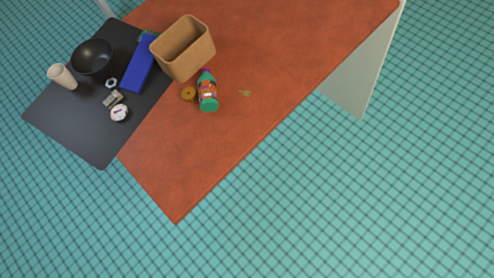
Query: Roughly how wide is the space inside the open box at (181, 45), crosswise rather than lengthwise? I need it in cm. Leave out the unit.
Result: 11.3
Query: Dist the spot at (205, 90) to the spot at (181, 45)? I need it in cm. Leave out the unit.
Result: 26.1
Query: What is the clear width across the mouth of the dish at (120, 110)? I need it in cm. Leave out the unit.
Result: 5.8
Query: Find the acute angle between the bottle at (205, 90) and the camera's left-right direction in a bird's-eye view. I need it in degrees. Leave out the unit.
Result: 82
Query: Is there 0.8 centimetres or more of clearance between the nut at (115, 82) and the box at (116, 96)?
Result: Yep.
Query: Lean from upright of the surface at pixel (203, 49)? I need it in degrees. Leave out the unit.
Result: 0
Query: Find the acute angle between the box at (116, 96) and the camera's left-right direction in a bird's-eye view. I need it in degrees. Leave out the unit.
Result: 48
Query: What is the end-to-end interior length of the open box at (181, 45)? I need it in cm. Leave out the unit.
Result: 17.8
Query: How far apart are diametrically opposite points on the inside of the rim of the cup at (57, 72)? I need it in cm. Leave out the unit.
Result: 6.1
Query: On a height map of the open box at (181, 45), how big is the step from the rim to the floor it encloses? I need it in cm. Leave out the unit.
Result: 10.7
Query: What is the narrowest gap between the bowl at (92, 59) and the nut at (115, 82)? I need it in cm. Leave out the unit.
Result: 3.2
